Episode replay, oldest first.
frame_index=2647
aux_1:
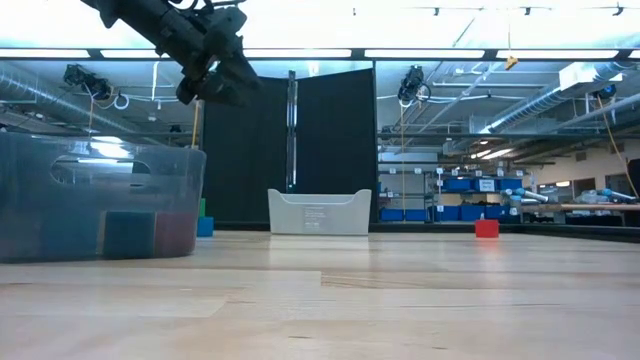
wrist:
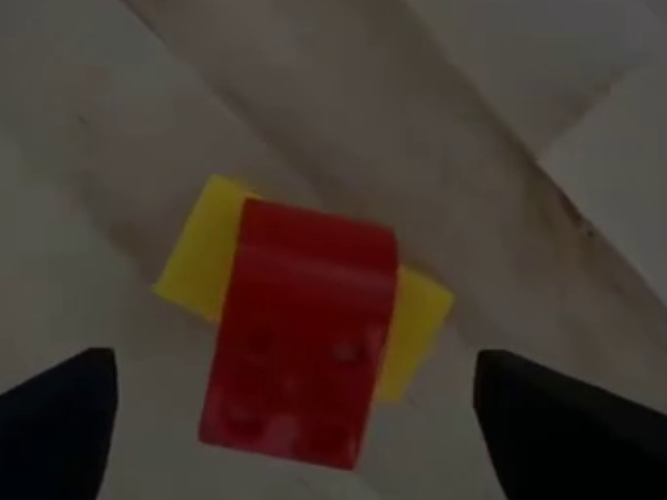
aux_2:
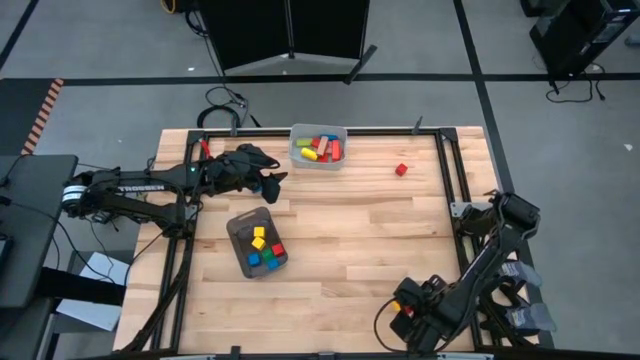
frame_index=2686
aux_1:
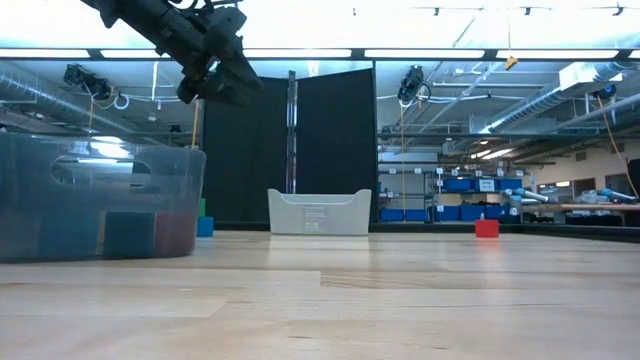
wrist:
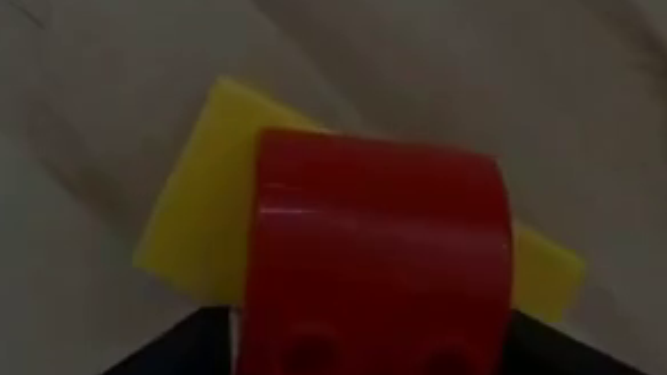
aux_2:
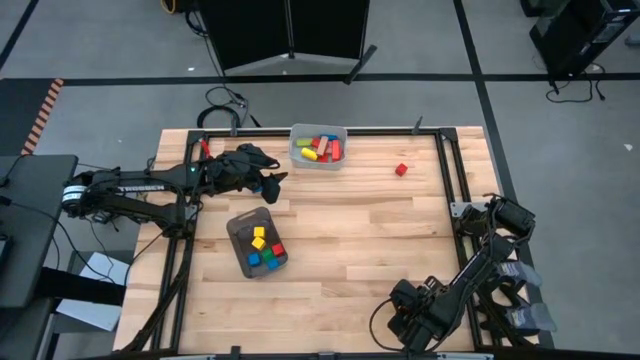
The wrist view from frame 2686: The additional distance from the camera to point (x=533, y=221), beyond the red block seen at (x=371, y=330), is 5.1 centimeters.
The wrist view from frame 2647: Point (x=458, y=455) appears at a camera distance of 18.2 centimeters.
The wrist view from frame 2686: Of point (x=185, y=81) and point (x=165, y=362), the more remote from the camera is point (x=185, y=81).
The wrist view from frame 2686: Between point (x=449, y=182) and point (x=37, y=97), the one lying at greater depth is point (x=37, y=97).
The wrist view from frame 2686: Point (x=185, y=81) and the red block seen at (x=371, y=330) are 6.2 centimeters apart.
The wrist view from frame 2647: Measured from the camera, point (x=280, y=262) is 11.6 centimeters away.
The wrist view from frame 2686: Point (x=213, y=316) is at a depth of 9.9 centimeters.
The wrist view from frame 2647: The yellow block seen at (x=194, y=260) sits 13.5 centimeters from the camera.
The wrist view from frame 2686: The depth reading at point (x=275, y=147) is 9.2 centimeters.
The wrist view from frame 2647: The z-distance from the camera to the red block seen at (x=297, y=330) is 11.6 centimeters.
